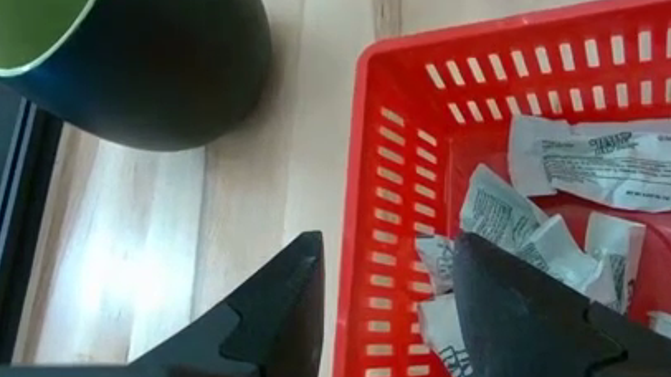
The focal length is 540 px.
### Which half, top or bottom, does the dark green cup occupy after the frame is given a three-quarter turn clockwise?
bottom

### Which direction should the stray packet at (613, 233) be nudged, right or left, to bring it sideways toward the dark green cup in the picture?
left

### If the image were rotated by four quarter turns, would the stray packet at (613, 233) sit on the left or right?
right

